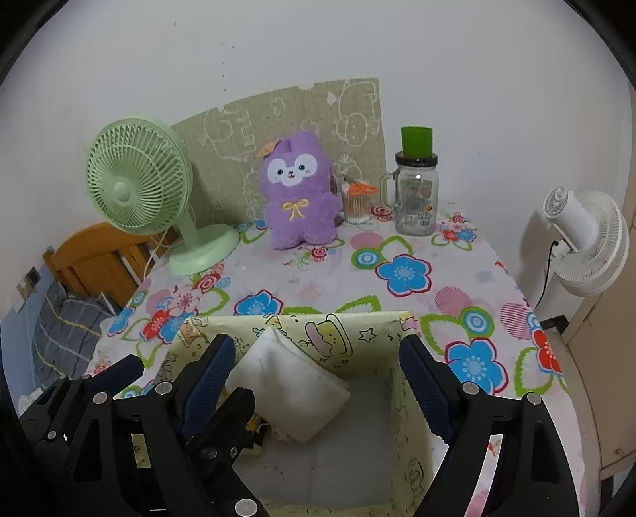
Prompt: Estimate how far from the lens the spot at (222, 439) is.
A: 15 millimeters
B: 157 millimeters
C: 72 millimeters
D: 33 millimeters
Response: C

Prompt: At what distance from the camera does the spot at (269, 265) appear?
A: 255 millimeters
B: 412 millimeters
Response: B

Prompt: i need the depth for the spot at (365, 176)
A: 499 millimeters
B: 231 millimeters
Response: A

